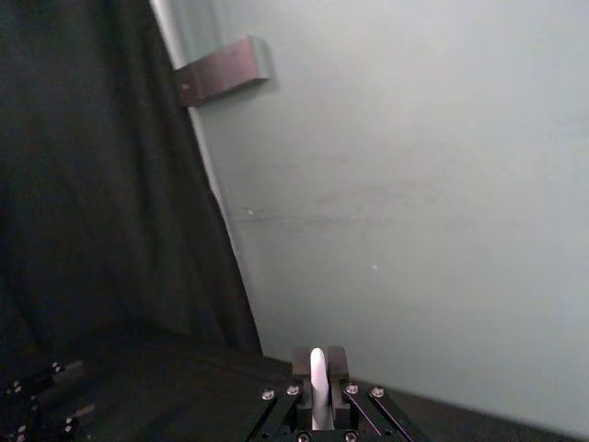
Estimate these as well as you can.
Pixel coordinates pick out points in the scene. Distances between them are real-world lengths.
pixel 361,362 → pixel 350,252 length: 29.2 centimetres
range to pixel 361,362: 88.9 centimetres
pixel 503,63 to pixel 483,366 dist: 56.0 centimetres
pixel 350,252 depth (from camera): 80.7 centimetres
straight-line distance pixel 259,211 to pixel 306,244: 14.9 centimetres
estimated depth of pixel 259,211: 92.0 centimetres
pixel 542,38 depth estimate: 50.9 centimetres
